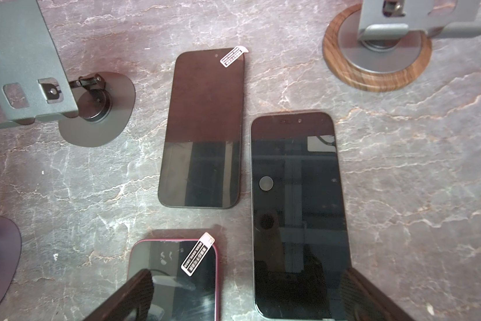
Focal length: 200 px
The planar move that aligns the end effector with the grey stand near (23, 60) is 15.6 cm to the left and 9.0 cm up.
The lateral move that lines the hand up with the dark phone near (297, 217) is 4.2 cm to the right.
Your fingertips get to the pink-cased phone near (180, 287) if you move the hand 4.6 cm to the left, 4.9 cm down and 3.1 cm forward.
Measured against the claw, the wood-ringed stand near (378, 69) lies right.
The up/down offset of the wood-ringed stand near (378, 69) from the tool axis, in the gripper frame, is 8.4 cm up.
